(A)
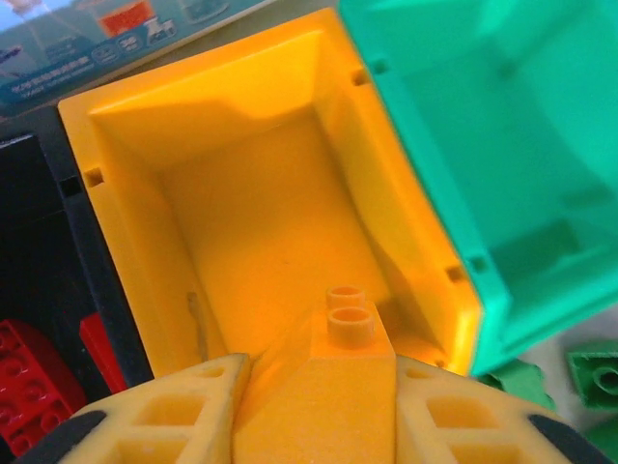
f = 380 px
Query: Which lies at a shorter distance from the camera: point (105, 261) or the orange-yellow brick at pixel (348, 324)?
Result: the orange-yellow brick at pixel (348, 324)
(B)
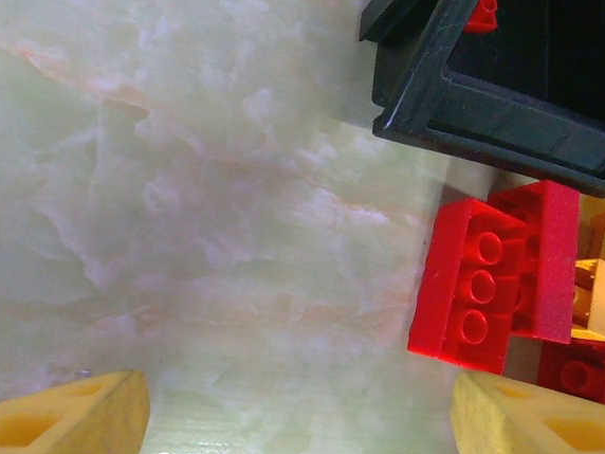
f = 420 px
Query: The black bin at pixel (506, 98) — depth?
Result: 151 mm
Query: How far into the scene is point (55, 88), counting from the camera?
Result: 138 mm
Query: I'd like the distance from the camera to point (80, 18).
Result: 144 mm
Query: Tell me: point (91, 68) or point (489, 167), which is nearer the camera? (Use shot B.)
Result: point (91, 68)
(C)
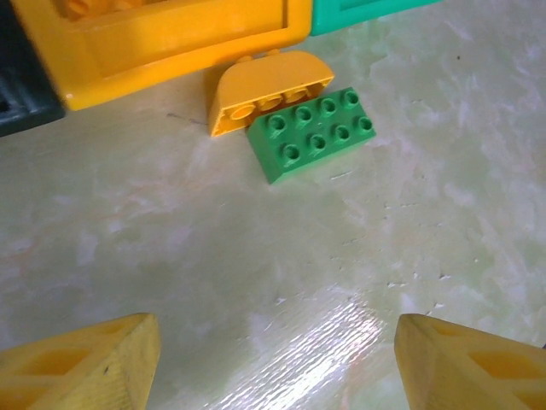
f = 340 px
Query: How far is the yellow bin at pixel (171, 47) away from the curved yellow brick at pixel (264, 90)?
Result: 43 mm
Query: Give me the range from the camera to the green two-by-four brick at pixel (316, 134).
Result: 168 mm
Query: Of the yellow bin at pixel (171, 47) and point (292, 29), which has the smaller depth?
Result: the yellow bin at pixel (171, 47)
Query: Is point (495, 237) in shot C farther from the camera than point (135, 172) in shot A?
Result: yes
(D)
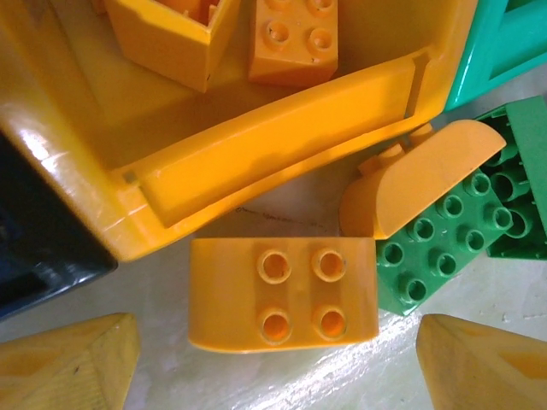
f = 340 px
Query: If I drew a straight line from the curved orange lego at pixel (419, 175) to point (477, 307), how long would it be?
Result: 79 mm
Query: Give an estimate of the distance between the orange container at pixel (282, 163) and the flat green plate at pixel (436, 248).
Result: 71 mm
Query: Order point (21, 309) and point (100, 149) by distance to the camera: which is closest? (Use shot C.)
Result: point (21, 309)
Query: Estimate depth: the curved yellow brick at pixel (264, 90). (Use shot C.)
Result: 154 mm
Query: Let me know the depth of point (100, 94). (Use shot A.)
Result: 148 mm
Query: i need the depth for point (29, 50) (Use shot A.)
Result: 172 mm
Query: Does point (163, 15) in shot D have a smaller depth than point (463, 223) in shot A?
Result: yes
